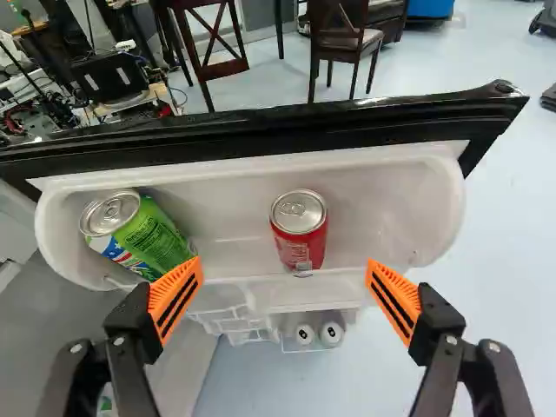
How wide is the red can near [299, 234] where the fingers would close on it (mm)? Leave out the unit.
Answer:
49
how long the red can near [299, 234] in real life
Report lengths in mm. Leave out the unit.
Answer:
89
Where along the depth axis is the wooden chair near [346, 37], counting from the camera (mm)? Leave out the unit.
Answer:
1354
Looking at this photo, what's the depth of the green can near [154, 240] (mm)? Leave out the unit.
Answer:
199
